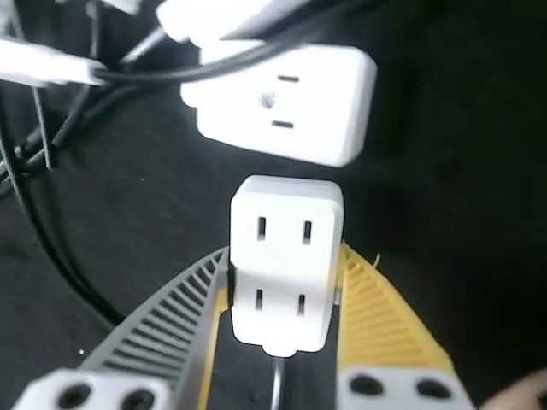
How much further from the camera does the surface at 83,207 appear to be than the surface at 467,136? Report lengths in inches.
~2.0in.
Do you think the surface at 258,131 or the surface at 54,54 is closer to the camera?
The surface at 258,131.
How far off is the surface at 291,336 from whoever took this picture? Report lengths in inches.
~4.7in.
